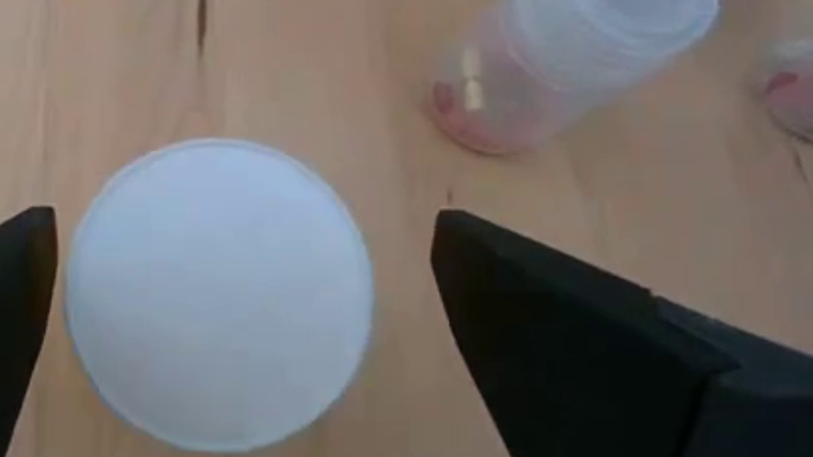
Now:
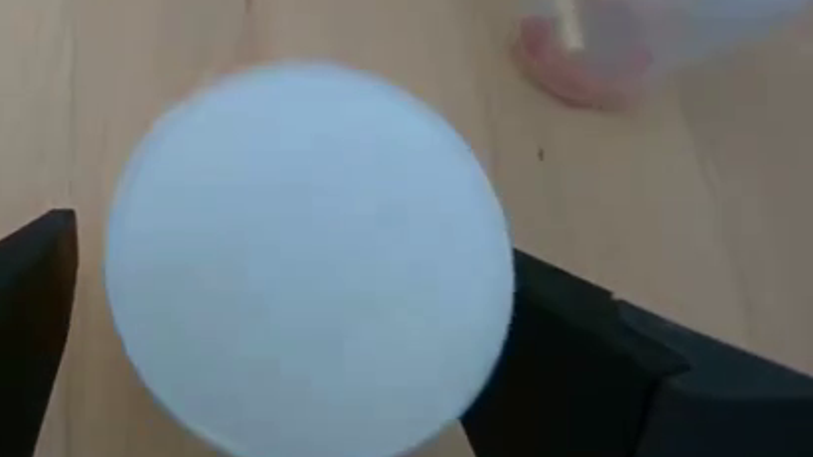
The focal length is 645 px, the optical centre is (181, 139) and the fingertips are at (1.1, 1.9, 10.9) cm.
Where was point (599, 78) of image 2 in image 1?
[498, 134]
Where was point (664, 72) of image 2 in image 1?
[553, 131]
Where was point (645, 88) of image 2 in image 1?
[536, 143]
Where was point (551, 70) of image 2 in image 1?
[458, 126]
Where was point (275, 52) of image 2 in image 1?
[223, 106]
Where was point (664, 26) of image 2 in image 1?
[541, 95]
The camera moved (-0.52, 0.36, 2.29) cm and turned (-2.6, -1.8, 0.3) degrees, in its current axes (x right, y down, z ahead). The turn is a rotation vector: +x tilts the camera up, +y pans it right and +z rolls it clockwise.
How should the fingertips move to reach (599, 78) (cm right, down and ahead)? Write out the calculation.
Match in image 1: (498, 134)
Lens distortion: small
Without the rotation = (498, 134) rotated by (2.6, 1.8, -0.3) degrees = (524, 103)
Parallax in x = 524 - 599 = -75 px
Pixels from centre = 524 - 181 = 343 px
Depth = (focal length * move right - pixels from centre * move ahead) / parallax = (645 * (-0.52) - 343 * 2.29) / (-75) = (-335.4 - 785.47) / (-75) = -1120.87 / (-75) = 14.9 cm
Right of the camera = (x - centre x) * depth / focal length = (599 - 181) * 14.9 / 645 = 9.7 cm
Down from the camera = (y - centre y) * depth / focal length = (78 - 139) * 14.9 / 645 = -1.4 cm
From the fingertips = (right, down, depth) - fingertips = (9.7, -1.4, 14.9) - (1.1, 1.9, 10.9) = (8.6, -3.3, 4.0) cm
Between the fingers? no
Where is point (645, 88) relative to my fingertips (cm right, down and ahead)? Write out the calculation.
Match in image 1: (536, 143)
Lens distortion: small
Without the rotation = (536, 143) rotated by (2.6, 1.8, -0.3) degrees = (563, 112)
Parallax in x = 563 - 645 = -82 px
Pixels from centre = 563 - 181 = 382 px
Depth = (focal length * move right - pixels from centre * move ahead) / parallax = (645 * (-0.52) - 382 * 2.29) / (-82) = (-335.4 - 874.78) / (-82) = -1210.18 / (-82) = 14.8 cm
Right of the camera ≈ 10.8 cm
Down from the camera ≈ -1.2 cm
From the fingertips = (right, down, depth) - fingertips = (10.8, -1.2, 14.8) - (1.1, 1.9, 10.9) = (9.7, -3.1, 3.9) cm
Between the fingers? no
